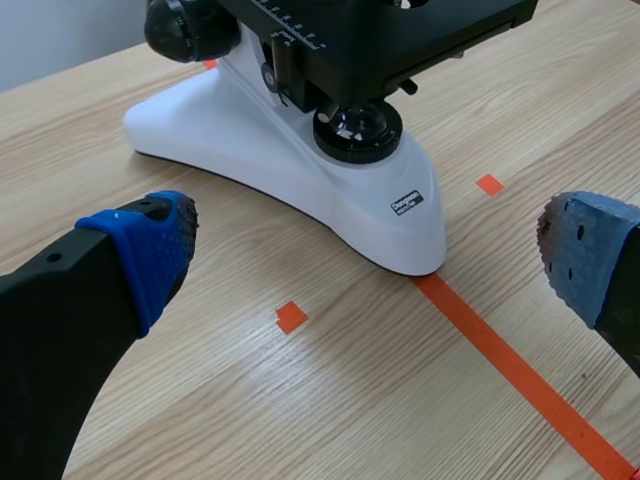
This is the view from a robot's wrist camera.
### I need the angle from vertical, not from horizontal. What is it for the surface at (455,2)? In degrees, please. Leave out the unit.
89

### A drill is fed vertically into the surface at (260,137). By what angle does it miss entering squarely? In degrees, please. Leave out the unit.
33

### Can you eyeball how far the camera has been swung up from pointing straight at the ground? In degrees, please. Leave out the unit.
34

